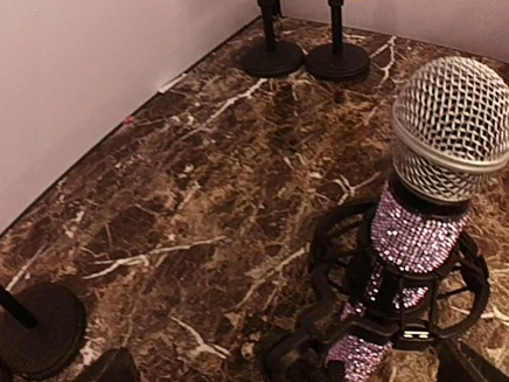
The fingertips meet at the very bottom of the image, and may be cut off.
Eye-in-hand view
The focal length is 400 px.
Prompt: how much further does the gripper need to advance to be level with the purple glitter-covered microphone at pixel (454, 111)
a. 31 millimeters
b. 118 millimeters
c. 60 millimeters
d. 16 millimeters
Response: c

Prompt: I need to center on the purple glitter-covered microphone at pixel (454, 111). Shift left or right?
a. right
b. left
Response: a

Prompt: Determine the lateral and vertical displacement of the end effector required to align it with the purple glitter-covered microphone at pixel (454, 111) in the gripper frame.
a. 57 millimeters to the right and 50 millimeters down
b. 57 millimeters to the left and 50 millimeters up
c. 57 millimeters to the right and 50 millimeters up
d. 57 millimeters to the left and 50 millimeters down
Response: c

